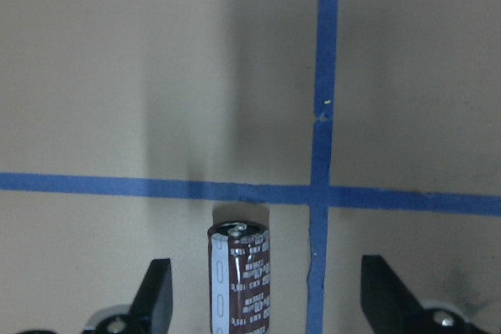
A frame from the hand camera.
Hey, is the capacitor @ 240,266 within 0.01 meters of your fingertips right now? no
